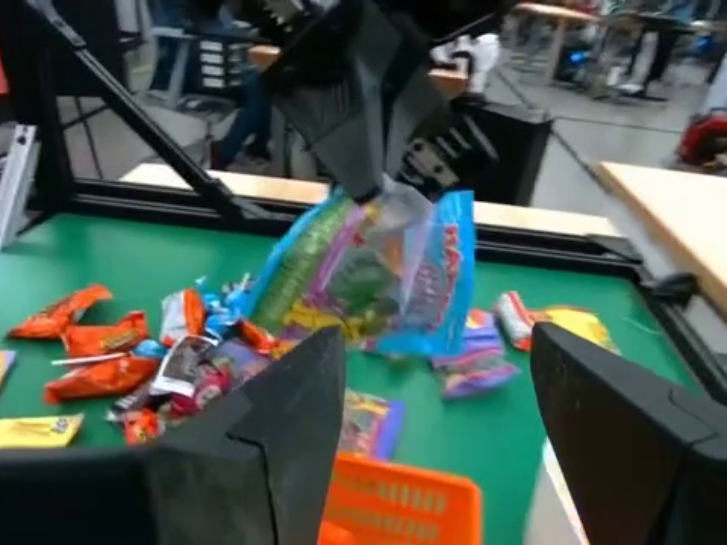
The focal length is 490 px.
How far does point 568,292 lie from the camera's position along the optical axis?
0.558 metres

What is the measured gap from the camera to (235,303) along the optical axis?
1.491 ft

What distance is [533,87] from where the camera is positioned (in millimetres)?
4549

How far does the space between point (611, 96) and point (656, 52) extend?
0.507 metres

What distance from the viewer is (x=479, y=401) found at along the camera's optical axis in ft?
1.333

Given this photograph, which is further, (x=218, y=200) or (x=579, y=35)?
(x=579, y=35)

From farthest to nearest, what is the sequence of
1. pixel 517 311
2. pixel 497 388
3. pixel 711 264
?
pixel 711 264, pixel 517 311, pixel 497 388

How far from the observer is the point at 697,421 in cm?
6.1

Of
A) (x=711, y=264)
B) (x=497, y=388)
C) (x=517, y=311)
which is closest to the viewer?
(x=497, y=388)

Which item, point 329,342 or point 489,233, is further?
point 489,233

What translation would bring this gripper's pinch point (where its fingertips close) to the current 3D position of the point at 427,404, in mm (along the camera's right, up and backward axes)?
(37, -90, -291)

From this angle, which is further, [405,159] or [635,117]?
[635,117]

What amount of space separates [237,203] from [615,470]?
0.580 m

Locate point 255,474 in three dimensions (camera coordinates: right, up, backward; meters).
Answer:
(-0.012, -0.023, -0.058)

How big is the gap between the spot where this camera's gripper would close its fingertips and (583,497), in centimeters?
4.0

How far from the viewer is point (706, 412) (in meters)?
0.063

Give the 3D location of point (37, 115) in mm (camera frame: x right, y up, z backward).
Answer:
(-362, 174, -561)

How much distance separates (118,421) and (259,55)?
1662 mm

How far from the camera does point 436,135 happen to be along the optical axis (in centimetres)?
25.9

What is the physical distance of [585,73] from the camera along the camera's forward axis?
4583mm

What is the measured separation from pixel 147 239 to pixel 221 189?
4.05 inches

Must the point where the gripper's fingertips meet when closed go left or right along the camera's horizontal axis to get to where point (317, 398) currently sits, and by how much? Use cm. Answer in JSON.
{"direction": "left", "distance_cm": 2.3}

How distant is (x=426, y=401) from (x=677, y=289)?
13.65 inches

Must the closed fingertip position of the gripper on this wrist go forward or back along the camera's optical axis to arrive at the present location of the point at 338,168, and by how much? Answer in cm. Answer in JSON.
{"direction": "forward", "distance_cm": 7.5}

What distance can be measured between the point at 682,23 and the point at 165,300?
5.263 metres

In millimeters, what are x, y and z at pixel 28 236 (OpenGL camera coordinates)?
(-377, 40, -569)

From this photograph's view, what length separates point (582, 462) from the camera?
3.21 inches
